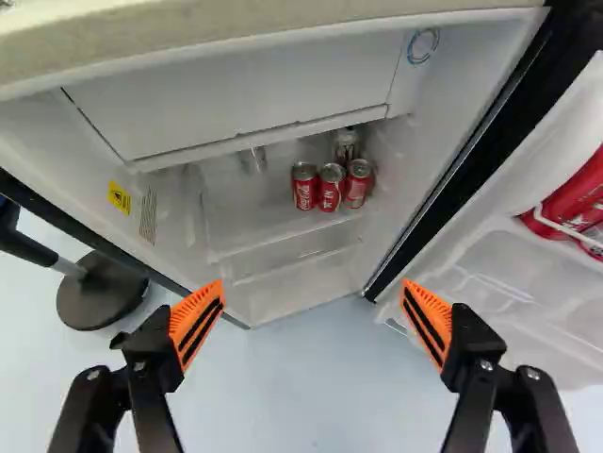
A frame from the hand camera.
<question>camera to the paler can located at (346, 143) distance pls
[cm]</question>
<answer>44.9 cm</answer>
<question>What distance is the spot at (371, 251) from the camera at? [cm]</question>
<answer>62.5 cm</answer>
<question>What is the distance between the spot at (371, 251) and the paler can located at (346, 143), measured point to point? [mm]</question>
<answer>304 mm</answer>
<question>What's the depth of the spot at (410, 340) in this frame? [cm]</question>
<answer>73.3 cm</answer>
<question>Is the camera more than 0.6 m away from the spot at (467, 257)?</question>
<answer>No</answer>
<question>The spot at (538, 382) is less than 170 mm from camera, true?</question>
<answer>Yes</answer>
